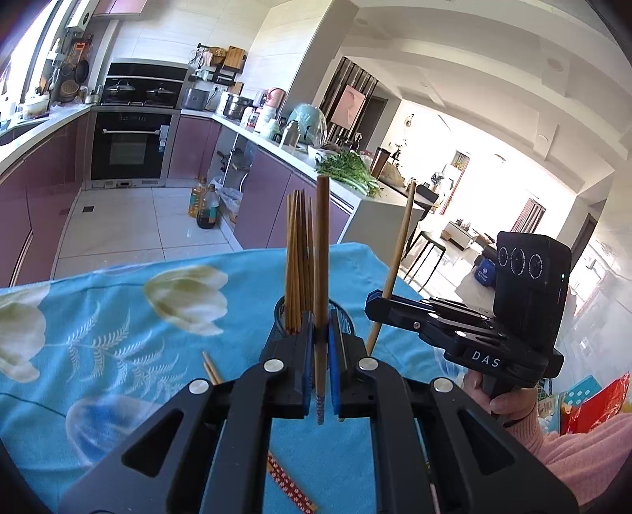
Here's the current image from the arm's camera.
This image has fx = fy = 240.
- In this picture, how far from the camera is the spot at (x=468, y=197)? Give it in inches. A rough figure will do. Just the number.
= 189
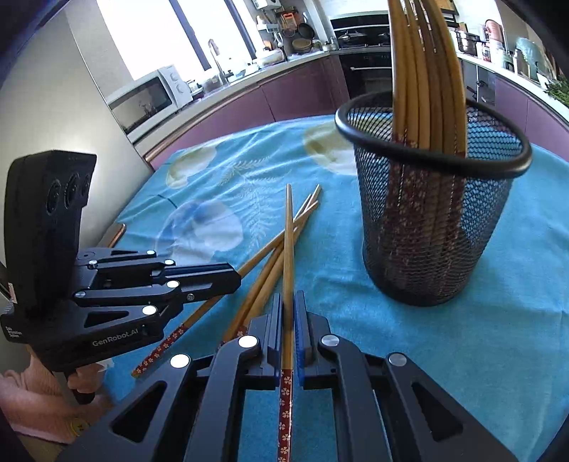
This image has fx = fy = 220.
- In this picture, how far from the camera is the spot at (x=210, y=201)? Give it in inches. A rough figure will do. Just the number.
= 10
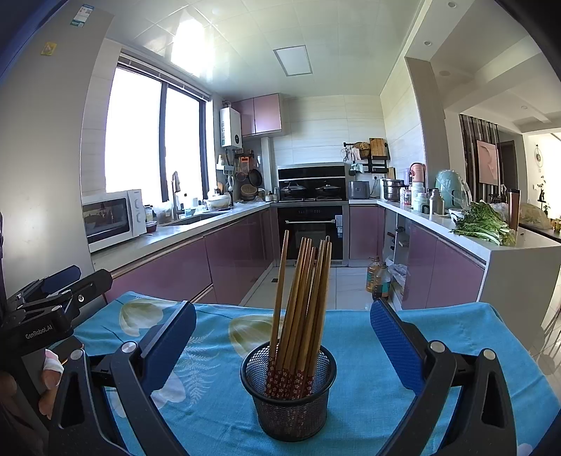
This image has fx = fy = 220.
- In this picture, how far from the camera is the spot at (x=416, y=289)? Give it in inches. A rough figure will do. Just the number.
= 43
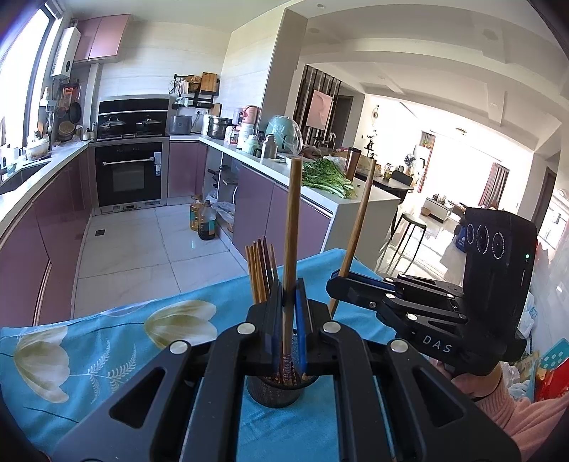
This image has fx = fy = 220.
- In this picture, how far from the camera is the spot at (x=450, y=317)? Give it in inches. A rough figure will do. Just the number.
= 4
